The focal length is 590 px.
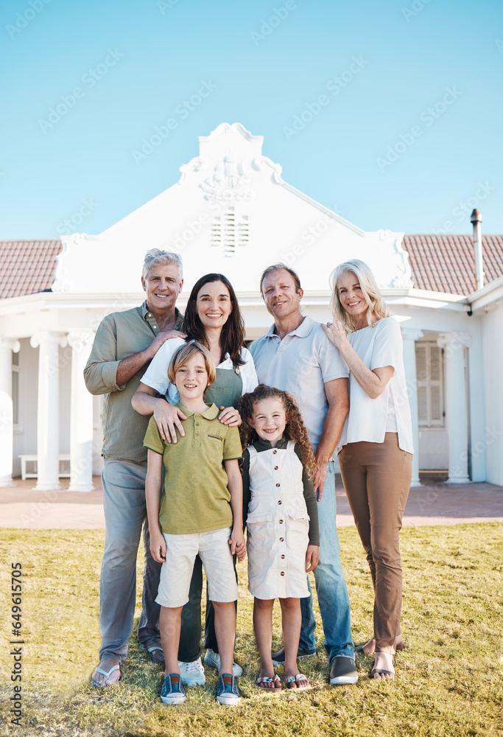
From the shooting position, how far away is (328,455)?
121 inches

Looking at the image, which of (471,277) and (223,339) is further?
(471,277)

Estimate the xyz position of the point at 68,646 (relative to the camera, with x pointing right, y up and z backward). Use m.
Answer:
(-1.12, -1.70, -3.60)

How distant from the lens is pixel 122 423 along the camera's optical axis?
10.7 feet

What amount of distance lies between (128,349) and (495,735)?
99.9 inches

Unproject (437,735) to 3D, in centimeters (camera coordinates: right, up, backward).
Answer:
(79, -157, -251)

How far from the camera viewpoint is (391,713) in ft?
8.81

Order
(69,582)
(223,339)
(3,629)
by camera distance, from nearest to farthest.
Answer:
1. (223,339)
2. (3,629)
3. (69,582)

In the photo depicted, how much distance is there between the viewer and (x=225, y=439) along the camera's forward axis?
290cm

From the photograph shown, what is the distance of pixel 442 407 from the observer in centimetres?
1427

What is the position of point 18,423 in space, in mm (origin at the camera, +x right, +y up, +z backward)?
(-5576, -1311, -14039)

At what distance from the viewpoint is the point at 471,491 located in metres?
10.1

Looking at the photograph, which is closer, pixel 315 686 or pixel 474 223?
pixel 315 686

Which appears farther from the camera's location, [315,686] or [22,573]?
[22,573]

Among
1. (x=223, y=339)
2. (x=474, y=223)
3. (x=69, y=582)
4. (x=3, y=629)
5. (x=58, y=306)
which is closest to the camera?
(x=223, y=339)

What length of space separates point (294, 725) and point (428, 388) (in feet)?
41.2

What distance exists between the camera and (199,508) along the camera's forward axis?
2809mm

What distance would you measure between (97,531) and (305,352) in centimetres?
513

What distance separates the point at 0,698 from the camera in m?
2.87

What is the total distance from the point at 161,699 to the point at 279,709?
568 millimetres

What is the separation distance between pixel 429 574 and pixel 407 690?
2.39 meters

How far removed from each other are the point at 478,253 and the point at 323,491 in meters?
11.6

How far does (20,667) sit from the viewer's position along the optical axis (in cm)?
312
